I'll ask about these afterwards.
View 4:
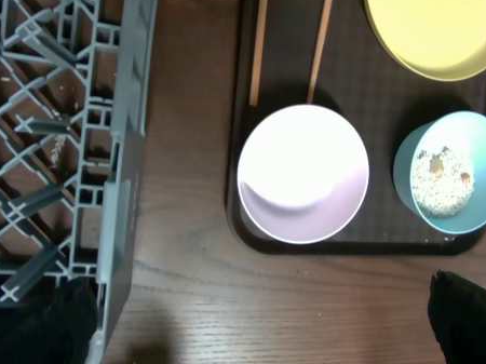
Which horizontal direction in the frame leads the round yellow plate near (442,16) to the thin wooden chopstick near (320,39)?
Left
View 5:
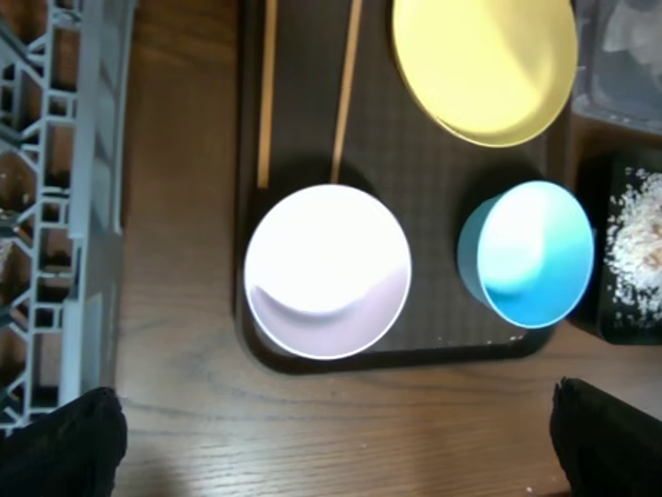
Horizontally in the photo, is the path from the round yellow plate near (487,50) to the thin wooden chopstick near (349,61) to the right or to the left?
Left
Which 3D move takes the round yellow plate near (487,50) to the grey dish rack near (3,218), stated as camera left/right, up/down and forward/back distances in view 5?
Left by 13.5 inches, down by 6.1 inches and back by 4.5 inches
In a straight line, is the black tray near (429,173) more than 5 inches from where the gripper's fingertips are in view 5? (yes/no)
Yes
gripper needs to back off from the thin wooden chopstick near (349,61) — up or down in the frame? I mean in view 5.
Down
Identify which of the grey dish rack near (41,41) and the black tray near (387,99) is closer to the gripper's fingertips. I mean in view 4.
The grey dish rack
